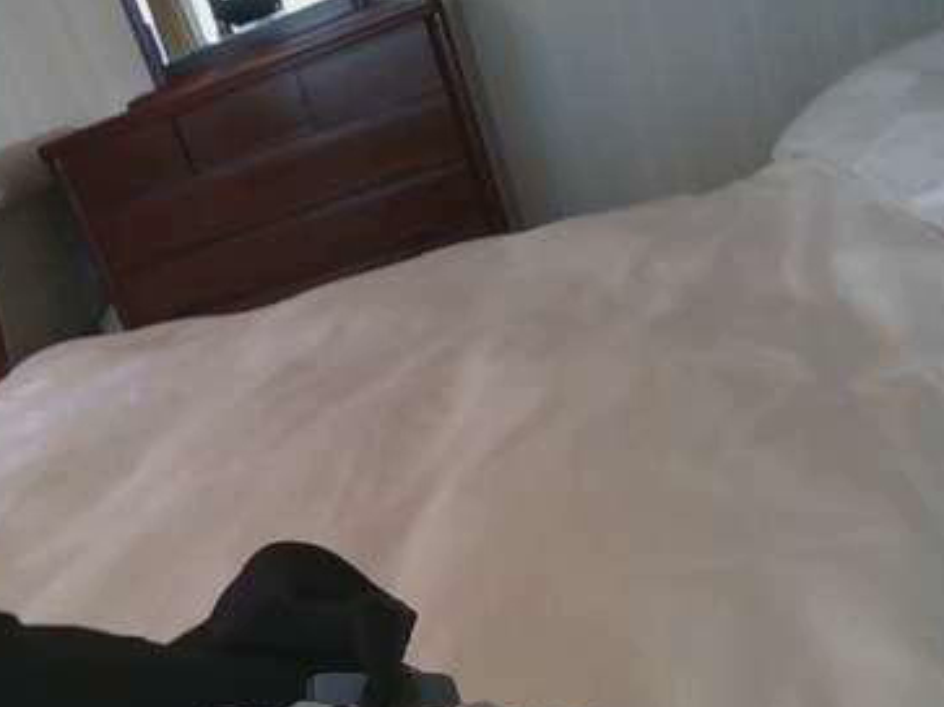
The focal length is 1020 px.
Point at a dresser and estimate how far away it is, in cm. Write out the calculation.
Pixel: (276, 175)
Edge pixels: (81, 227), (474, 107)
Apparent span = sqrt((474 - 81)**2 + (227 - 107)**2) = 411 px
Physical span ~ 112.8 cm
Depth = focal length * physical span / apparent span = 1020 * 112.8 / 411 = 279.9 cm
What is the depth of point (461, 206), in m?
2.64
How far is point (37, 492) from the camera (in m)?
0.88
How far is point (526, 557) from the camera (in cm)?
52.2
